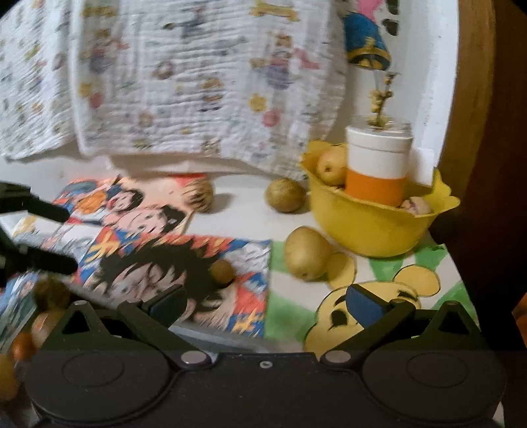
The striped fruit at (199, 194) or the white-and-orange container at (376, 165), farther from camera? the striped fruit
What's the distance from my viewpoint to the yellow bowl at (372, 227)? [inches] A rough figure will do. 10 in
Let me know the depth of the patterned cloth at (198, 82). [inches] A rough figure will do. 13 in
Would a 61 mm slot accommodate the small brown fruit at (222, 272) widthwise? yes
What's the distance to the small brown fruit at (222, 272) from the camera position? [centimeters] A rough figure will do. 26 cm
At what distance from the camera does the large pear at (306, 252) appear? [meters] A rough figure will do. 0.25 m
